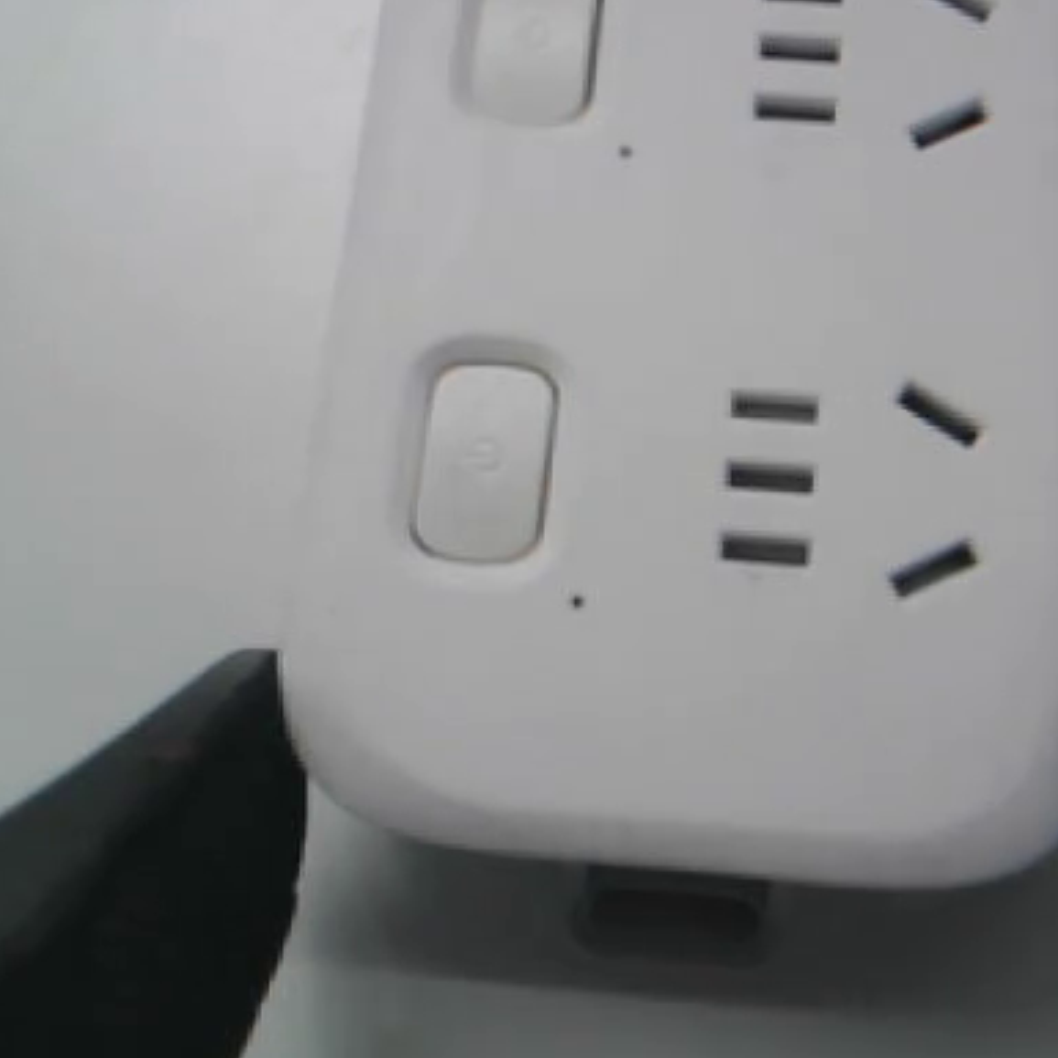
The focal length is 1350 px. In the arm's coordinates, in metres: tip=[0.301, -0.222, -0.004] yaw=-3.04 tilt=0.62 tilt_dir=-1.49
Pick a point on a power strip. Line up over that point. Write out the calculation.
Power strip: pixel (707, 537)
Where the gripper would land: (700, 796)
Offset right in the picture ≈ 0.000 m
Offset up in the picture ≈ 0.020 m
Picture right, in the arm's axes = (cos(yaw), sin(yaw)) = (cos(-3.04), sin(-3.04)) = (-0.995, -0.101)
Picture up, in the arm's axes = (-sin(yaw), cos(yaw)) = (0.101, -0.995)
Move = offset right · picture right + offset up · picture up = 0.000 · (-0.995, -0.101) + 0.020 · (0.101, -0.995) = (0.002, -0.020) m
New position = tip + move = (0.301, -0.222) + (0.002, -0.020) = (0.303, -0.242) m
Length of the move = √(0.002² + (-0.020)²) = 0.02010 m
Lined up to begin with (within 0.02 m)? 0.02010 ≥ 0.02, so no
